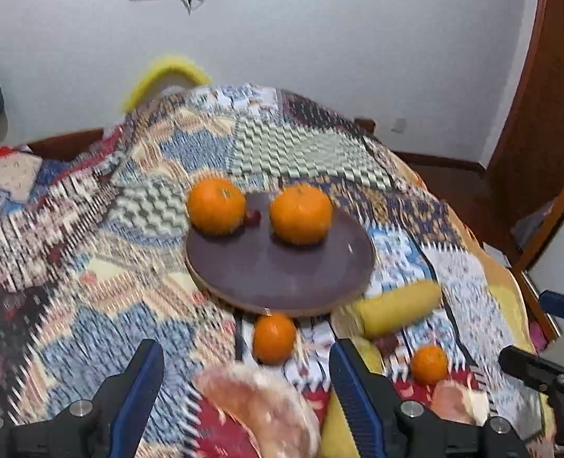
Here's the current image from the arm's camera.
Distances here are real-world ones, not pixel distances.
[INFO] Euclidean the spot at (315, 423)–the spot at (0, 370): 27 centimetres
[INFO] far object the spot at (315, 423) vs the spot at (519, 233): The spot at (519, 233)
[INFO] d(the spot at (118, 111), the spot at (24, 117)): 52 centimetres
